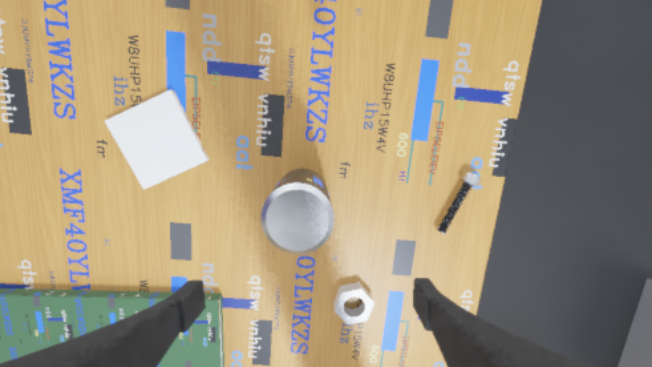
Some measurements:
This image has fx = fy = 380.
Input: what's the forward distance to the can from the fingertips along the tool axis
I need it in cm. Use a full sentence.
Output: Counting only the direction the gripper points, the can is ahead of the jaw tips by 12.4 centimetres.
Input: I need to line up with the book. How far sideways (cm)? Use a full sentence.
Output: Compared with the fingertips, the book sits off to the side by 25.4 centimetres to the left.
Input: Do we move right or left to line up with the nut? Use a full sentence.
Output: With the gripper as reference, the nut sits to the right.
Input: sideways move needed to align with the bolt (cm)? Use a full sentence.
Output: I need to move sideways to line up with the bolt, and the move is 14.3 centimetres to the right.
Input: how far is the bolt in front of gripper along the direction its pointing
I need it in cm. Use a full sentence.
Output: Only counting the approach direction, the bolt is forward of the fingertip plane by 25.4 centimetres.
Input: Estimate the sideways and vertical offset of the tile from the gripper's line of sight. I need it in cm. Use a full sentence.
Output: Getting the TCP in line with the tile takes 16.2 centimetres to the left and 6.6 centimetres up.
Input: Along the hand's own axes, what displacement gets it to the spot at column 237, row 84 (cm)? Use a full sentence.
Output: To touch the spot at column 237, row 84, the robot must shift its gripper 8.4 centimetres to the left, 11.8 centimetres up and 25.1 centimetres forward.
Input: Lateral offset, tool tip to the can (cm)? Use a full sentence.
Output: Lining my fingers up with the can takes a sideways move of 1.5 centimetres to the left.
